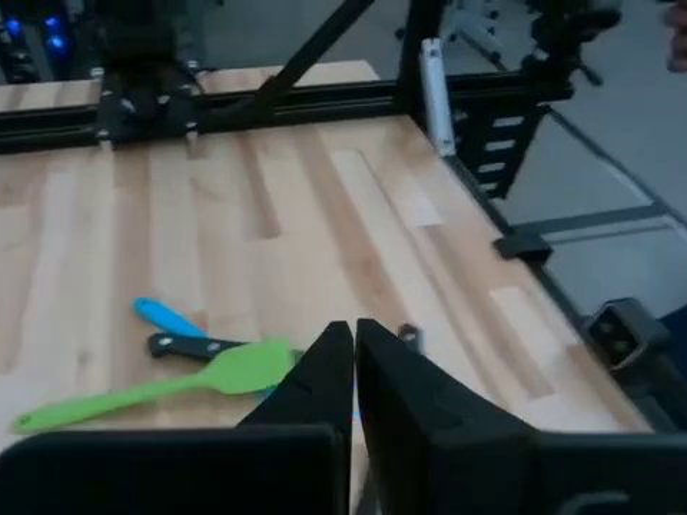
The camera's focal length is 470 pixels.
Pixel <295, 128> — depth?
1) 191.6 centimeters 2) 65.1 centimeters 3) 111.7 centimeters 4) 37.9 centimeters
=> 2)
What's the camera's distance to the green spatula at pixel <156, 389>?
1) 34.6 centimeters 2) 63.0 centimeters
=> 1)
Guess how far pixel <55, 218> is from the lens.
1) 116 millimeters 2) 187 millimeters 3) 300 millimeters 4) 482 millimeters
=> 4)
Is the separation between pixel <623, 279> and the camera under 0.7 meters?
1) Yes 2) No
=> 2)
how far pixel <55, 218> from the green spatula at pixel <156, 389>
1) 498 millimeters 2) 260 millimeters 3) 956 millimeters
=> 2)
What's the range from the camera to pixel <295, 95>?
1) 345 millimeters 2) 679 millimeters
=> 2)
